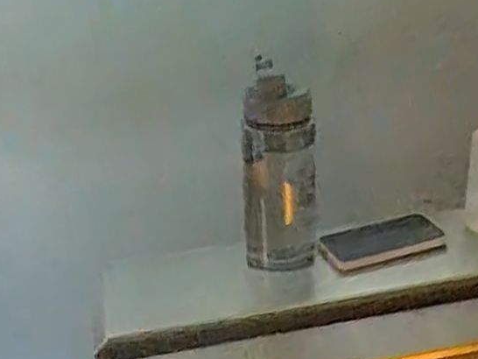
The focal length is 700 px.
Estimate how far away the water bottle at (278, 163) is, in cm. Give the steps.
Edge pixels: (270, 58), (269, 271)
Actual size ≈ 27.1 cm
Apparent size = √((270 - 269)² + (271 - 58)²) = 213 px
Distance from the camera = focal length · actual size / apparent size = 700 · 27.1 / 213 = 89.1 cm
